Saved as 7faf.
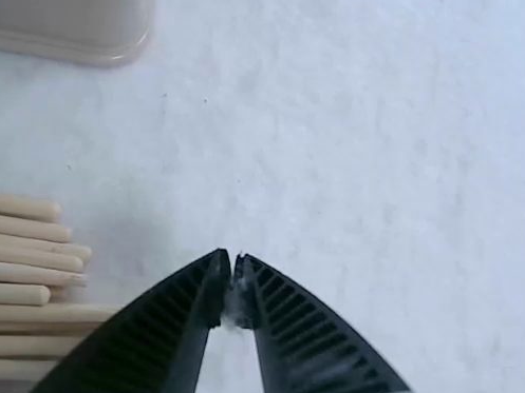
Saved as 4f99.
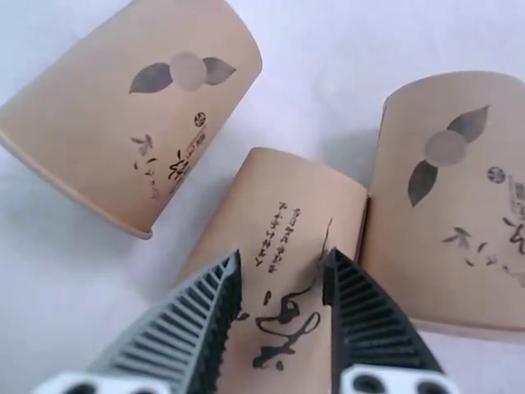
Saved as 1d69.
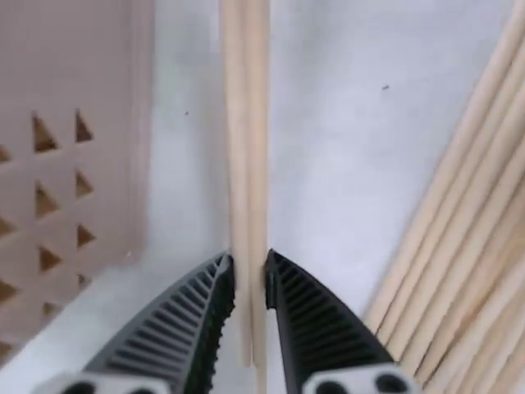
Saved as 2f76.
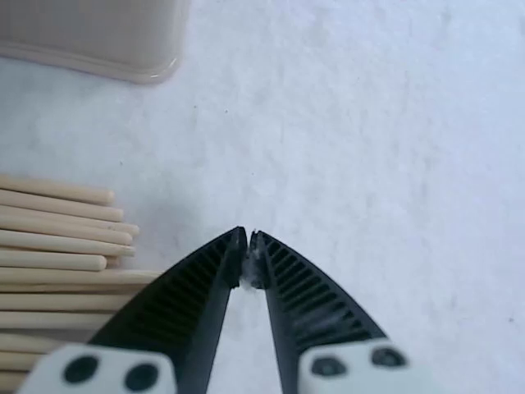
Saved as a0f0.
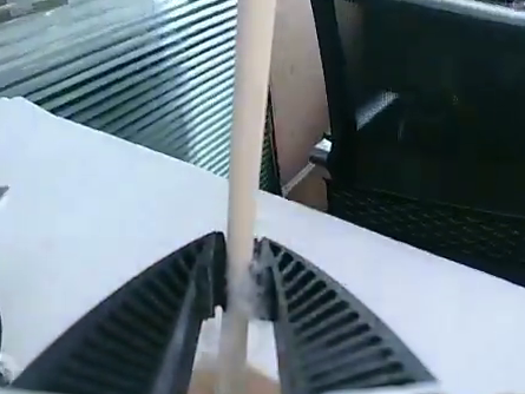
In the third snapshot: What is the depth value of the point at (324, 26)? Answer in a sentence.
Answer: The camera sees the point at (324, 26) at a depth of 11.8 centimeters.
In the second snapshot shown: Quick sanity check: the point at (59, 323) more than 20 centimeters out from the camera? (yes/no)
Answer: no
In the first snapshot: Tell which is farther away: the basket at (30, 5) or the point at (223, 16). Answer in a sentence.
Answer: Between the basket at (30, 5) and the point at (223, 16), the one lying at greater depth is the point at (223, 16).
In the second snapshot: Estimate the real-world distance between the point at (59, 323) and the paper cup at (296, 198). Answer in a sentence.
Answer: The distance separating the point at (59, 323) and the paper cup at (296, 198) is roughly 12.4 centimeters.
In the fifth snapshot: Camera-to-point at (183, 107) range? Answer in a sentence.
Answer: The z-distance from the camera to the point at (183, 107) is 113.0 centimeters.
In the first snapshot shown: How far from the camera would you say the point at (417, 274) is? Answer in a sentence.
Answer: Relative to the camera, the point at (417, 274) sits at a depth of 20.9 centimeters.
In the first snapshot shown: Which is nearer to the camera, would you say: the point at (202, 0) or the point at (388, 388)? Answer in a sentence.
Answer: Between the point at (388, 388) and the point at (202, 0), the nearer to the camera turns out to be the point at (388, 388).
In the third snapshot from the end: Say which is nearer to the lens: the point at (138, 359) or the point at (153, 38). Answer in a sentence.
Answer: Looking at the point at (138, 359) and the point at (153, 38), the camera sits closer to the point at (138, 359).
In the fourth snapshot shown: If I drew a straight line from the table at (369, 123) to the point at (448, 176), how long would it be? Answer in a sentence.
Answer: The table at (369, 123) and the point at (448, 176) are 5.9 centimeters apart.
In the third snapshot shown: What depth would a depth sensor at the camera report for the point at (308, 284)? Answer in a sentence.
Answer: The estimated depth of the point at (308, 284) from the camera is 11.1 centimeters.
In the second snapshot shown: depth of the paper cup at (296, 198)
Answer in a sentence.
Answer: The estimated depth of the paper cup at (296, 198) from the camera is 11.8 centimeters.
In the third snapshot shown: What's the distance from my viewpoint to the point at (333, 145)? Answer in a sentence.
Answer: The z-distance from the camera to the point at (333, 145) is 13.3 centimeters.
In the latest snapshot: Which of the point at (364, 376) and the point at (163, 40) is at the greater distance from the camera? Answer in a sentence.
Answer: Of the point at (364, 376) and the point at (163, 40), the more distant from the viewpoint is the point at (163, 40).
